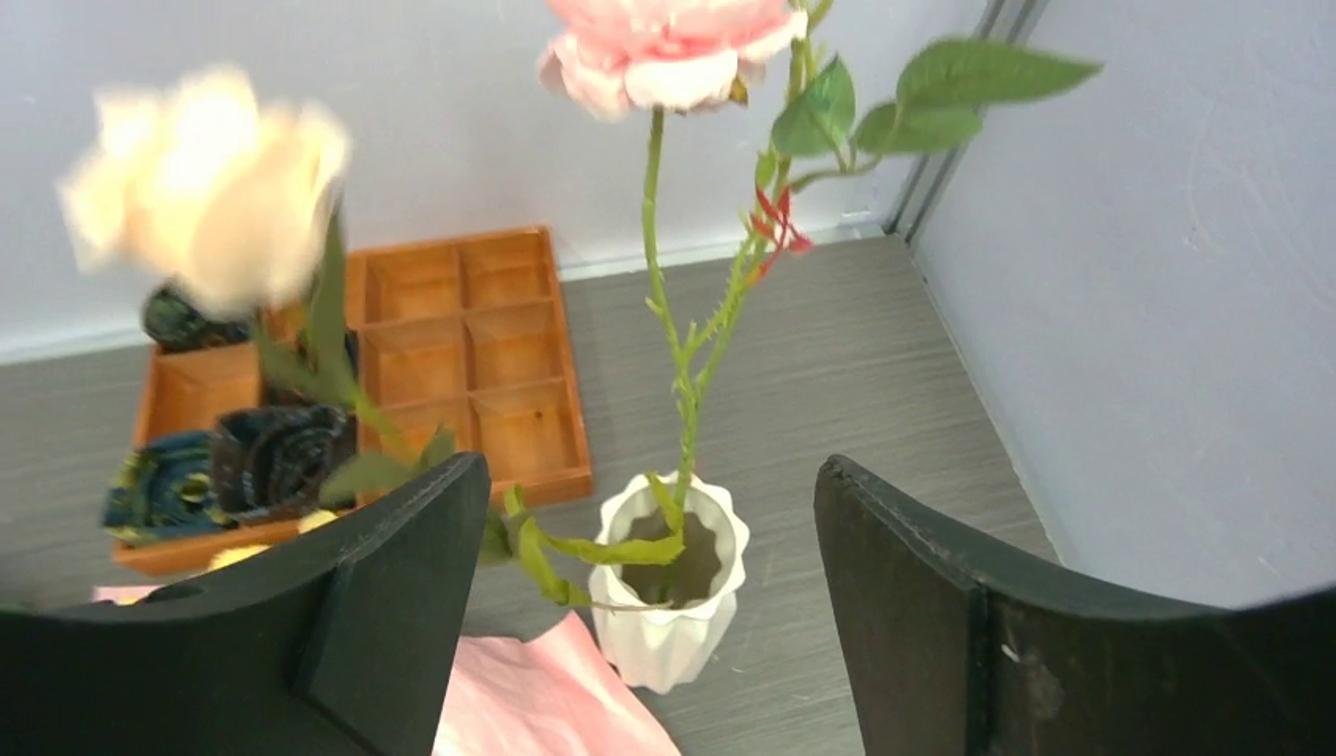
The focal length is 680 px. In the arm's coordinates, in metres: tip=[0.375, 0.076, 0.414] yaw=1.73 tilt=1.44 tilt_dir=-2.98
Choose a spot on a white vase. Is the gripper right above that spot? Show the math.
White vase: at (656, 641)
Going straight down, the gripper lands at: (647, 661)
Offset right in the image ≈ 0.004 m
Offset up in the image ≈ 0.005 m
Image right, in the arm's axes = (cos(yaw), sin(yaw)) = (cos(1.73), sin(1.73)) = (-0.159, 0.987)
Image up, in the arm's axes = (-sin(yaw), cos(yaw)) = (-0.987, -0.159)
Move = offset right * image right + offset up * image up = 0.004 * (-0.159, 0.987) + 0.005 * (-0.987, -0.159) = (-0.006, 0.003) m
Target = tip + move = (0.375, 0.076) + (-0.006, 0.003) = (0.369, 0.079) m
Length of the move = sqrt((-0.006)^2 + 0.003^2) = 0.007 m
Lined up (within 0.02 m)? 0.007 < 0.02, so yes
